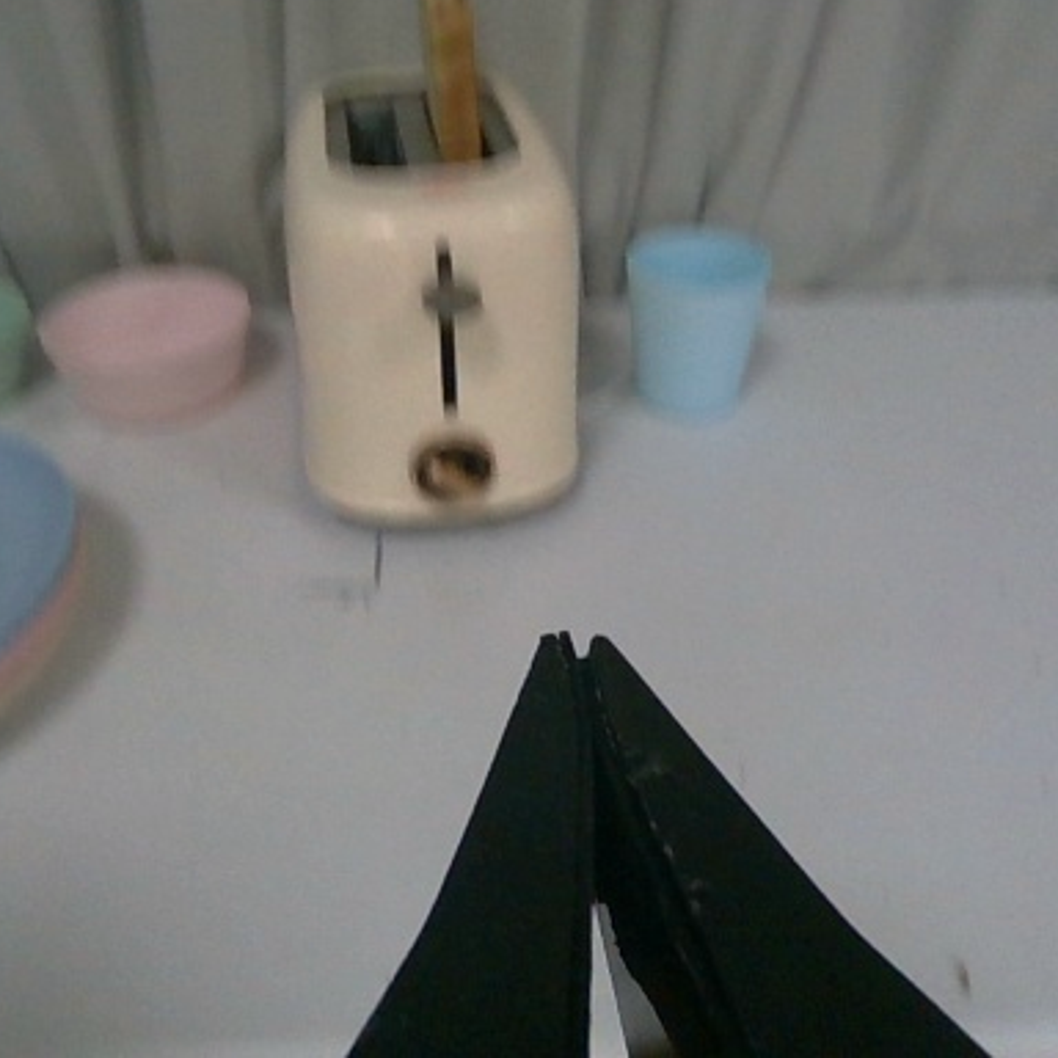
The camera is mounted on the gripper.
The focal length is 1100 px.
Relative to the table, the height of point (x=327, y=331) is 107mm.
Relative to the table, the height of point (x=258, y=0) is 201mm.
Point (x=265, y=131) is 127mm above the table.
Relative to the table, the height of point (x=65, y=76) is 166mm.
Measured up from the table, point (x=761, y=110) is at 135mm.
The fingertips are 261mm off the table.
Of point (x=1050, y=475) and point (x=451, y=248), point (x=451, y=248) is higher.
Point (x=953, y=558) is 0mm above the table.
